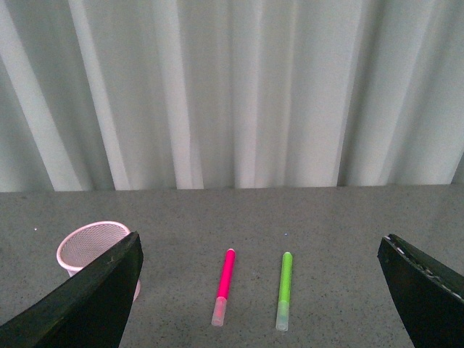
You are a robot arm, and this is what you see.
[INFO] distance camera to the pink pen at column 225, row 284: 422 millimeters.
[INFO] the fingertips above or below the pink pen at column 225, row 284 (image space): Above.
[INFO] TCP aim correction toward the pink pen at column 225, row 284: 19 millimeters left; 277 millimeters down.
